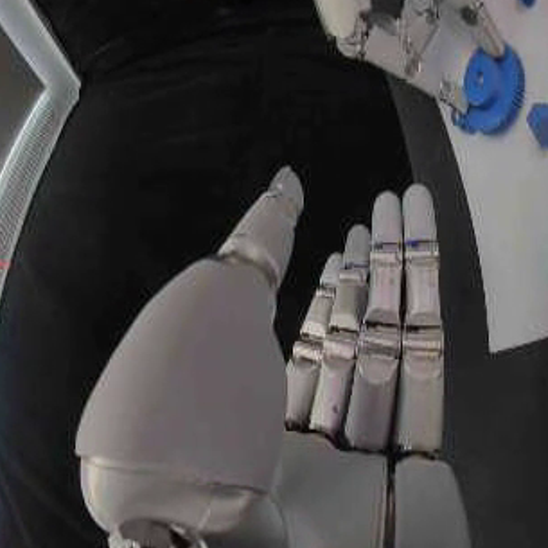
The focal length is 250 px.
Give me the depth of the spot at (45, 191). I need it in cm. 95.1cm
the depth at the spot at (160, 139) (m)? 0.932m
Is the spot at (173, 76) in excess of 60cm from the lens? yes
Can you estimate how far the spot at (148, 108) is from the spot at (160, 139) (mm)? 263mm
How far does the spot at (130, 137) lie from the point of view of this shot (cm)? 96.9cm
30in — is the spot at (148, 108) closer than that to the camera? no
